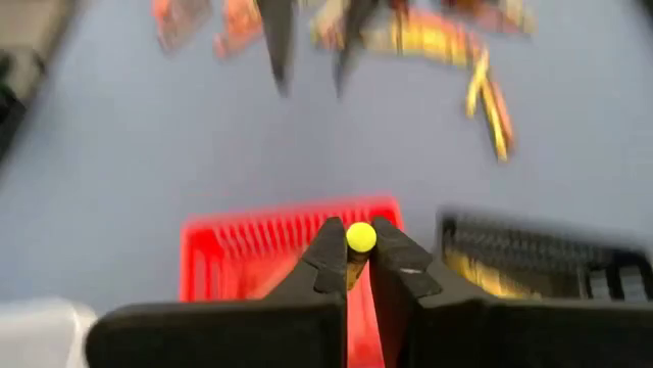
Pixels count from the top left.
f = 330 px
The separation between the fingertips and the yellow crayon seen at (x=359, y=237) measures 2 cm.
